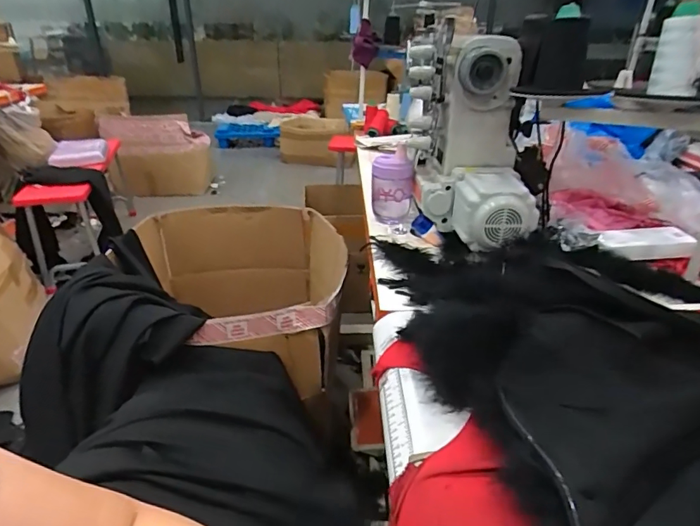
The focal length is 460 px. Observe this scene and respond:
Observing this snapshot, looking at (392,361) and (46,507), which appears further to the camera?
(392,361)

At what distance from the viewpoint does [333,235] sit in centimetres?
144.4

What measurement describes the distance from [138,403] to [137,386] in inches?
2.11

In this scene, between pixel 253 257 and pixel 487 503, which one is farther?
pixel 253 257

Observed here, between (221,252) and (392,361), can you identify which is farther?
(221,252)

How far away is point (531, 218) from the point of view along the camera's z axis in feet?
2.37

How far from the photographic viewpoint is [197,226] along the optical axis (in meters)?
1.51

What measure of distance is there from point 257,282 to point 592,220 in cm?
109.3

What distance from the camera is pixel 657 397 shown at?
405 millimetres

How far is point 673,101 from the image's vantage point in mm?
580

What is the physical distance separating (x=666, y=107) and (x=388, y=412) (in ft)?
1.70

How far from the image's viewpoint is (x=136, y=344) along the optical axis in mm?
881

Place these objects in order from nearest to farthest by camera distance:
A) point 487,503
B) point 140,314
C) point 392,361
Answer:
point 487,503, point 392,361, point 140,314

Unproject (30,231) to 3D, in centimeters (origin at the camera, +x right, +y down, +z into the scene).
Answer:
(-140.4, -13.7, 203.2)

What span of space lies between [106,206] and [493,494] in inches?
85.71

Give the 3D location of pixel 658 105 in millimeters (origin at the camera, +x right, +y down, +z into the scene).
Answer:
(391, -200, 587)

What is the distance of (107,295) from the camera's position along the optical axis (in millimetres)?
952

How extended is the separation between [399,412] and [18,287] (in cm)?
168.6

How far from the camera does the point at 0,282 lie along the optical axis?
159.0 centimetres

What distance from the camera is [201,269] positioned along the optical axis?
5.196 ft

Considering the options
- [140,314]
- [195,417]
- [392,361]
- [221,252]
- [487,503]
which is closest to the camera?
[487,503]

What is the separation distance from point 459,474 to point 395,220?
23.10 inches

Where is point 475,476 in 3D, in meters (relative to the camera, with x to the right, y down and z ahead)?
(0.105, 0.178, 0.387)
